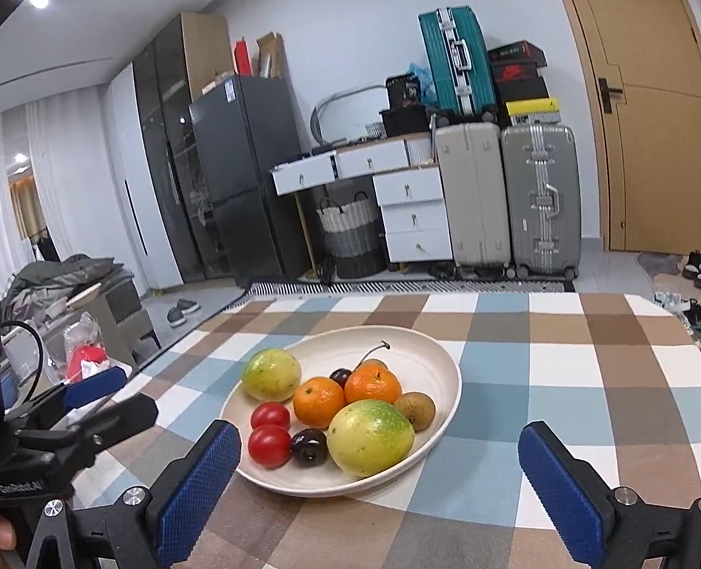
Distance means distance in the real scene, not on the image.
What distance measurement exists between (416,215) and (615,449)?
1619mm

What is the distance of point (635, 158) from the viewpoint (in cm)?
134.7

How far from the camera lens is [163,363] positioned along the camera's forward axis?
0.447m

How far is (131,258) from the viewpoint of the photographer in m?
3.121

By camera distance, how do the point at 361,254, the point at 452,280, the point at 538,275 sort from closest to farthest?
1. the point at 538,275
2. the point at 452,280
3. the point at 361,254

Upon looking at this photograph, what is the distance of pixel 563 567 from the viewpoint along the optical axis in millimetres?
97

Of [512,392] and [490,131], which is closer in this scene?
[512,392]

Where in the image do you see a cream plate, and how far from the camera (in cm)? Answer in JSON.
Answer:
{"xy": [421, 347], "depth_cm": 29.5}

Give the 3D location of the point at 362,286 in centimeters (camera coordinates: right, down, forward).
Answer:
(6.9, 0.9, 188.9)

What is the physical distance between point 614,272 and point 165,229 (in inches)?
136.87

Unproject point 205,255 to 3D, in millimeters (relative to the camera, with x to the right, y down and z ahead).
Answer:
(-1253, -281, 2748)

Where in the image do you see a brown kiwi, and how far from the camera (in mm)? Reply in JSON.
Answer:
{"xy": [415, 410], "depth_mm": 213}

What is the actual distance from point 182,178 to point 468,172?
224.5 cm

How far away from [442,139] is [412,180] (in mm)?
263

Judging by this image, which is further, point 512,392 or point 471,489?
point 512,392

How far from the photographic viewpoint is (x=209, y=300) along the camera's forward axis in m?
2.452

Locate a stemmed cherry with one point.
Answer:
(339, 375)

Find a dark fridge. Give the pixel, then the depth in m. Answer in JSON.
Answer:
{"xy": [242, 182], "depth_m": 2.096}

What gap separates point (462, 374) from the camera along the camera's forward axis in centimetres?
27.4

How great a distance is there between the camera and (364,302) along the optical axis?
472 millimetres

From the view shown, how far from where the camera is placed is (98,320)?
3.546 feet
